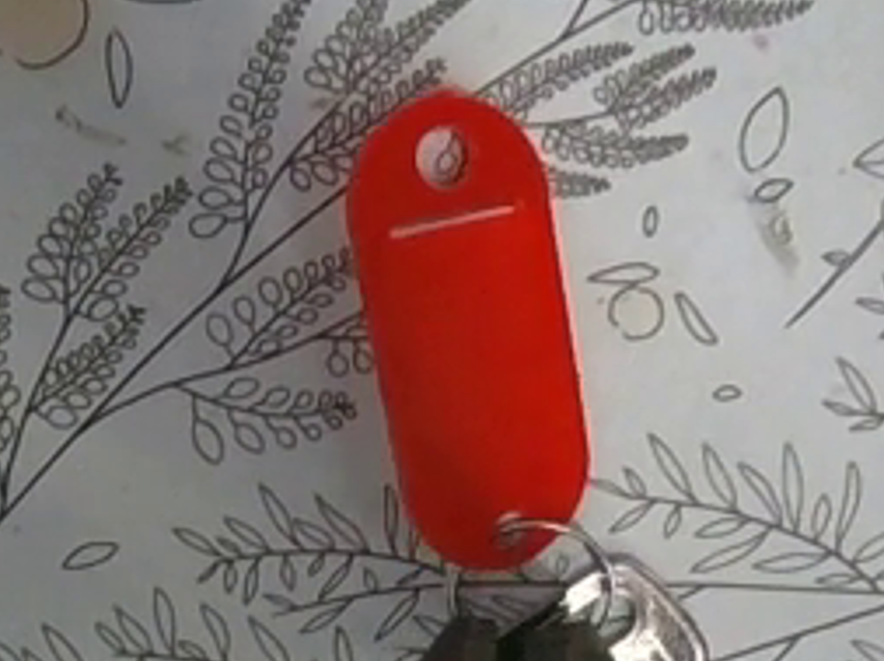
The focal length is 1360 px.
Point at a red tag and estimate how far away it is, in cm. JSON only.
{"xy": [452, 232], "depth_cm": 13.5}
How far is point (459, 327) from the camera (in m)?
0.137
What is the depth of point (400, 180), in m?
0.134
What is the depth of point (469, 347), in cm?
13.8
